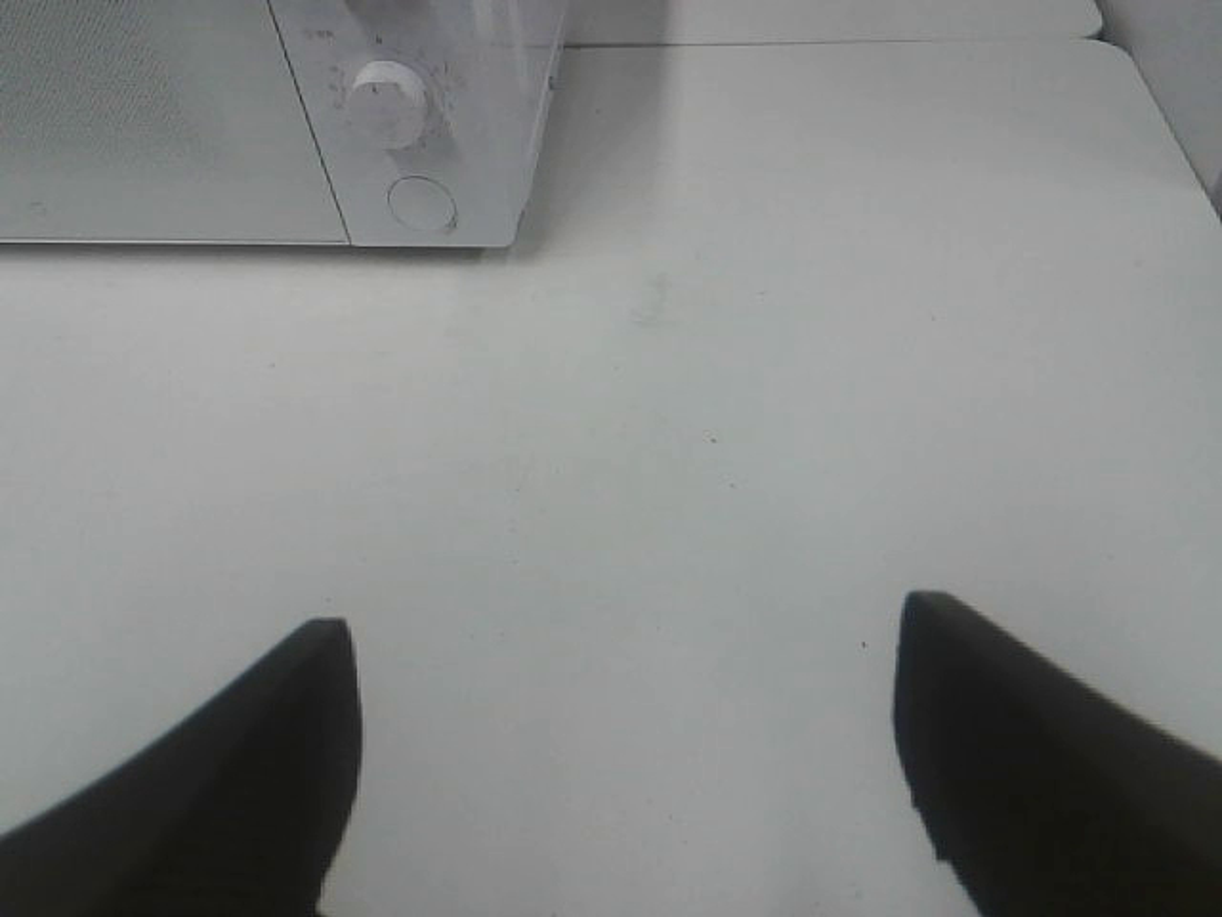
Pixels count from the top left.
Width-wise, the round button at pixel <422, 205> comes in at 3.4 cm.
